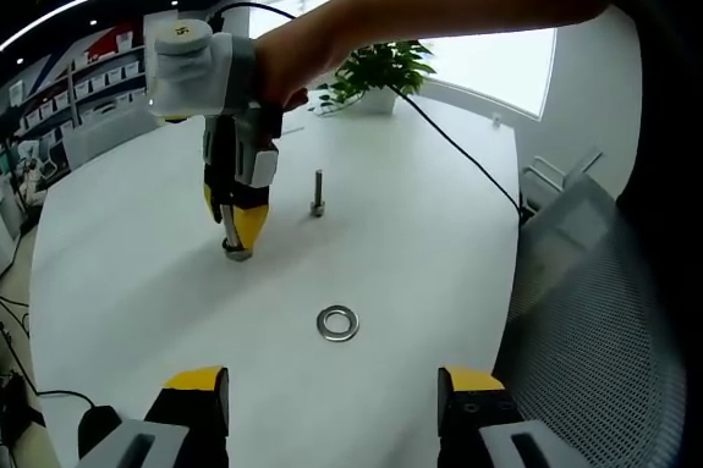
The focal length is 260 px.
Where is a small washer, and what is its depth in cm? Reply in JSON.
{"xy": [338, 337], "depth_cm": 20.8}
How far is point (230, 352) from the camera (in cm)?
19.2
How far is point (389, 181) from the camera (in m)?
0.427
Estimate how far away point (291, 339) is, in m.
0.206
